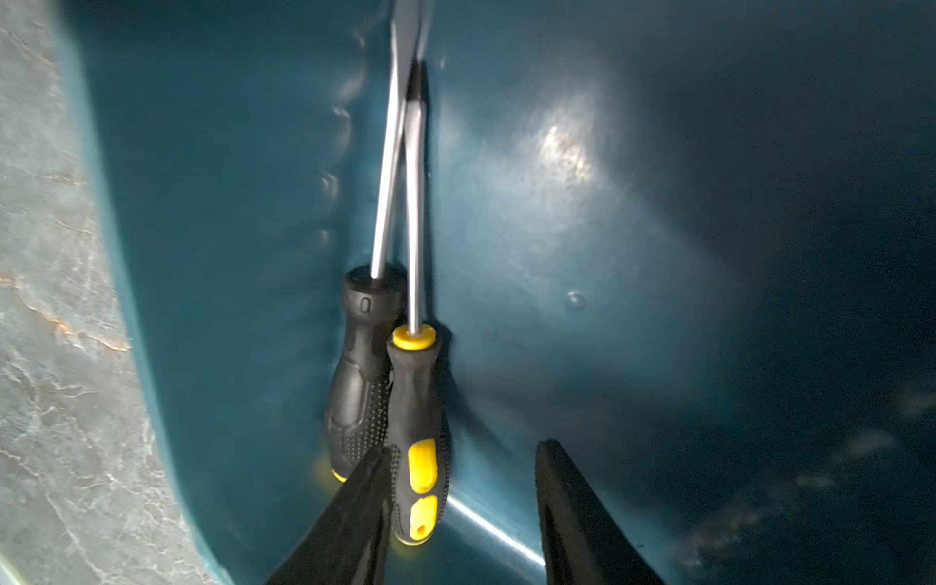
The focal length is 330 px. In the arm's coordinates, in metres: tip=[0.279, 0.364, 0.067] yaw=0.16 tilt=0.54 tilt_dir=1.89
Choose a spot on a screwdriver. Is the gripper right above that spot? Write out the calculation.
Screwdriver: pixel (416, 405)
Going straight down, the gripper lands at: (481, 438)
Gap right in the picture ≈ -0.021 m
Gap up in the picture ≈ 0.016 m
Picture right, in the arm's axes = (cos(yaw), sin(yaw)) = (cos(0.16), sin(0.16)) = (0.987, 0.159)
Picture up, in the arm's axes = (-sin(yaw), cos(yaw)) = (-0.159, 0.987)
Move = gap right × picture right + gap up × picture up = -0.021 × (0.987, 0.159) + 0.016 × (-0.159, 0.987) = (-0.023, 0.012) m
Goal = tip + move = (0.279, 0.364) + (-0.023, 0.012) = (0.256, 0.376) m
Length of the move = √((-0.023)² + 0.012²) = 0.026 m
Lined up (within 0.02 m)? 0.026 ≥ 0.02, so no
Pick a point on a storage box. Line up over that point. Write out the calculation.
Storage box: pixel (227, 203)
Going straight down, the gripper lands at: (481, 438)
Gap right in the picture ≈ -0.054 m
Gap up in the picture ≈ 0.066 m
Picture right, in the arm's axes = (cos(yaw), sin(yaw)) = (cos(0.16), sin(0.16)) = (0.987, 0.159)
Picture up, in the arm's axes = (-sin(yaw), cos(yaw)) = (-0.159, 0.987)
Move = gap right × picture right + gap up × picture up = -0.054 × (0.987, 0.159) + 0.066 × (-0.159, 0.987) = (-0.064, 0.057) m
Goal = tip + move = (0.279, 0.364) + (-0.064, 0.057) = (0.215, 0.421) m
Length of the move = √((-0.064)² + 0.057²) = 0.086 m
Already lined up (within 0.02 m)? 0.086 ≥ 0.02, so no
